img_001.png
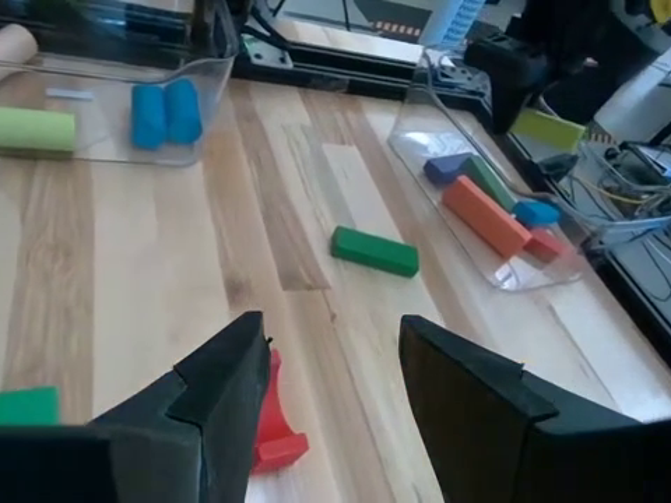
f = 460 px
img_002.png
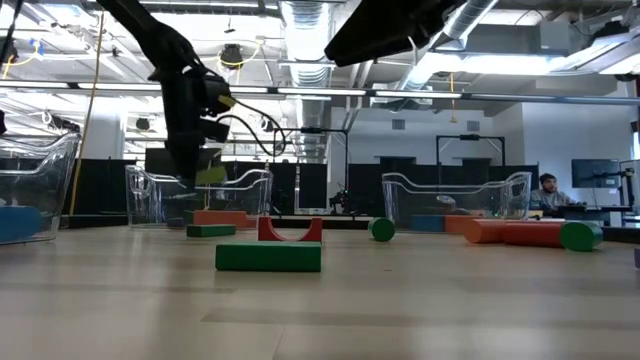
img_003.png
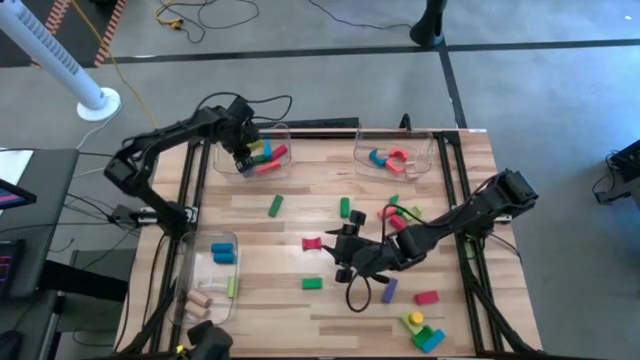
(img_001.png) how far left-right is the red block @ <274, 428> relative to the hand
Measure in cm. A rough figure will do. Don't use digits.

Two centimetres to the left

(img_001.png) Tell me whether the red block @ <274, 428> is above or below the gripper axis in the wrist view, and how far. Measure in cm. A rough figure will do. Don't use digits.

Thirteen centimetres down

